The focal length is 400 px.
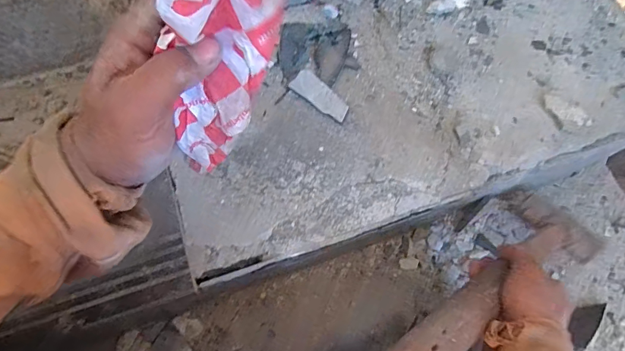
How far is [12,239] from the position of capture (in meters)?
0.223

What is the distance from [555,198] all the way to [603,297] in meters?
0.142

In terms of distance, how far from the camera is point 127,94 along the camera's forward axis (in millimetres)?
196

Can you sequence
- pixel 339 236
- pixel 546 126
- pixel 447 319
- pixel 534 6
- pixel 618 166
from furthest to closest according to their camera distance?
pixel 618 166 → pixel 534 6 → pixel 546 126 → pixel 339 236 → pixel 447 319

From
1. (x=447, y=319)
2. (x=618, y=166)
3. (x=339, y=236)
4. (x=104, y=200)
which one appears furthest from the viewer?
(x=618, y=166)

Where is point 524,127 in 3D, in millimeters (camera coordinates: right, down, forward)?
(235, -54, 442)

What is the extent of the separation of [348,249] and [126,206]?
364 mm

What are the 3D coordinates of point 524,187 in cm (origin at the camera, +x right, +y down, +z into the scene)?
(31.0, 1.7, 58.1)

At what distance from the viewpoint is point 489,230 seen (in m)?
0.566

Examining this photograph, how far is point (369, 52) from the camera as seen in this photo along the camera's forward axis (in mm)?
482

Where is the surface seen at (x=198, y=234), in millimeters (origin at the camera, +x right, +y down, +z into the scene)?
(-115, 60, 402)

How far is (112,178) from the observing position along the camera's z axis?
8.58 inches

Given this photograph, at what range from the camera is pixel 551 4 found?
499 mm

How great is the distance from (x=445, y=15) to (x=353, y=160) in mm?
229

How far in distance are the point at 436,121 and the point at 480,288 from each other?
185 mm

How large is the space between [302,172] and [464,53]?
245 millimetres

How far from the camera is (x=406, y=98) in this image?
1.501 feet

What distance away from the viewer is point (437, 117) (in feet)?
1.470

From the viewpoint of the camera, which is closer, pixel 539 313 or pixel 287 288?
pixel 539 313

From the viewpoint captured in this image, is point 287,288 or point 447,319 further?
point 287,288

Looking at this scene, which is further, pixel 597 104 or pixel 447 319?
pixel 597 104

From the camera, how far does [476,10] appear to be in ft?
1.634

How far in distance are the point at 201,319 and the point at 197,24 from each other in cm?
44.4
